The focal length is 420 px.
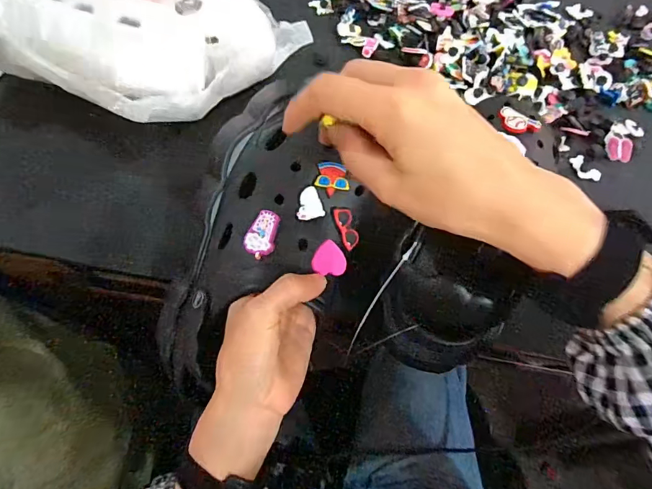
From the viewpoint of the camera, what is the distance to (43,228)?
1.535 ft

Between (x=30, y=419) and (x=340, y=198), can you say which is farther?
(x=30, y=419)

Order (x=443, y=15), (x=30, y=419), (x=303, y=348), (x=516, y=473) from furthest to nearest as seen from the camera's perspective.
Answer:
(x=516, y=473), (x=443, y=15), (x=30, y=419), (x=303, y=348)

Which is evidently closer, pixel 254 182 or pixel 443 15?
pixel 254 182

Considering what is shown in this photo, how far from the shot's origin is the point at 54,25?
0.356 metres

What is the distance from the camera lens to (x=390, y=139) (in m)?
0.210

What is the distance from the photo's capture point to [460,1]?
1.839ft

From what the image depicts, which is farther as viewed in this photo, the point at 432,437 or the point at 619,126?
the point at 432,437

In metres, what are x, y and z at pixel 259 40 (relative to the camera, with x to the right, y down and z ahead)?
(-0.073, -0.224, 0.476)

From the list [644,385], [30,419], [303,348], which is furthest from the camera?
[30,419]

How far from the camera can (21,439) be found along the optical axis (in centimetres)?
43.2

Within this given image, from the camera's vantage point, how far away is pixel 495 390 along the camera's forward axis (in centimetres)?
69.2

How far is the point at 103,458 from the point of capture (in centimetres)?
46.9

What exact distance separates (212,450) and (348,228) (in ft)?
0.577

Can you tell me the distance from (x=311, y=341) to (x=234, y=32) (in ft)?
1.131

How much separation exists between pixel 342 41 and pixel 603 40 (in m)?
0.330

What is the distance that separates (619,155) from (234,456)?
18.79 inches

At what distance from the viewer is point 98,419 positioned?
0.474m

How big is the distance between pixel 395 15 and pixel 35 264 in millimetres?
525

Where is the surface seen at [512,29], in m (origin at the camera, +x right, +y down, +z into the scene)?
(0.237, -0.272, 0.546)

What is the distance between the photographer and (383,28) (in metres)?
0.560

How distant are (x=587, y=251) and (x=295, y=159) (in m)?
0.190

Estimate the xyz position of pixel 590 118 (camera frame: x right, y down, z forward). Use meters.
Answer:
(0.304, -0.143, 0.488)
